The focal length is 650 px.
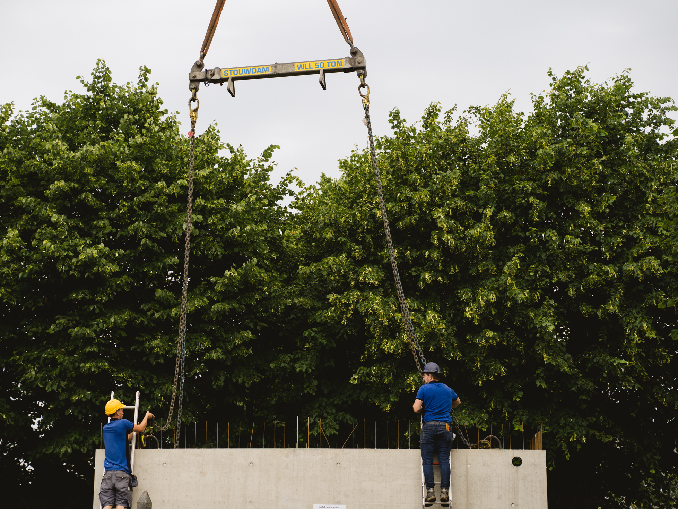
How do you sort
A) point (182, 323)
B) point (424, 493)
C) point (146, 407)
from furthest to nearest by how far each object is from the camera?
point (146, 407), point (182, 323), point (424, 493)

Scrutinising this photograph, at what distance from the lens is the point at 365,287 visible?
1698 cm

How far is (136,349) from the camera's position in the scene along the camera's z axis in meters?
16.3

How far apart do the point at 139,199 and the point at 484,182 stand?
900 cm

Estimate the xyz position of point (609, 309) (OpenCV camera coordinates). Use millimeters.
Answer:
(6392, 1301, 15436)

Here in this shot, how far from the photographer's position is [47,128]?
17.0 metres

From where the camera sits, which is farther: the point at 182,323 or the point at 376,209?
the point at 376,209

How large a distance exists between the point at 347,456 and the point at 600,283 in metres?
9.22

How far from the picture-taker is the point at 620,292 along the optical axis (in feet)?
51.3

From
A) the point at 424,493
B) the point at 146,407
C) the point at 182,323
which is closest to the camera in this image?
the point at 424,493

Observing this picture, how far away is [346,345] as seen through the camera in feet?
62.0

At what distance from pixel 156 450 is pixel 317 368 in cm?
904

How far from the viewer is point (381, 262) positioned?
57.3ft

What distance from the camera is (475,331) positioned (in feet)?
54.3

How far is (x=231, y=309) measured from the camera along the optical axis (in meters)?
17.1

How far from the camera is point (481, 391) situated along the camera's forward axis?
16710 millimetres

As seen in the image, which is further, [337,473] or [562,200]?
[562,200]

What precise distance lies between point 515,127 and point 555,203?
8.31ft

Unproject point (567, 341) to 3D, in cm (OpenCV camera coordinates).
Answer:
(605, 230, 1729)

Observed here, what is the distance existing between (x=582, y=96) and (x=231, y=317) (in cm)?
1141

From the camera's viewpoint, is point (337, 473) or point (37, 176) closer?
point (337, 473)

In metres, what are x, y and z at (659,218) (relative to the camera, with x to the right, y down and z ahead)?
(7.73, -0.87, 15.80)

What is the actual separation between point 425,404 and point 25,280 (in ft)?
38.0
